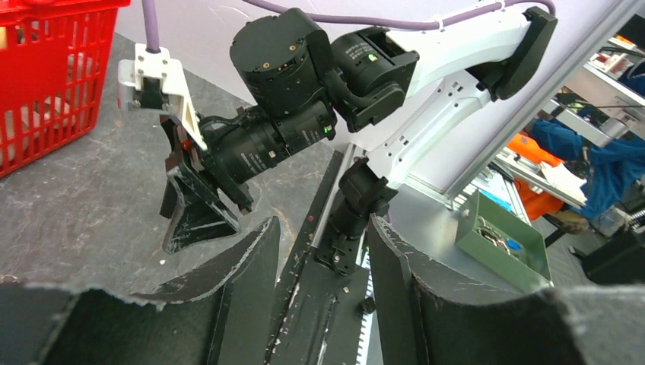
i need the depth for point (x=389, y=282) Approximately 9.8 centimeters
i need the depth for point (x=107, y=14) Approximately 41.0 centimeters
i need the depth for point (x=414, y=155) Approximately 49.7 centimeters
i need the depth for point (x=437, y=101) Approximately 47.7 centimeters
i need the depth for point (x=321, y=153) Approximately 77.4 centimeters
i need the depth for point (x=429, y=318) Approximately 6.2 centimeters
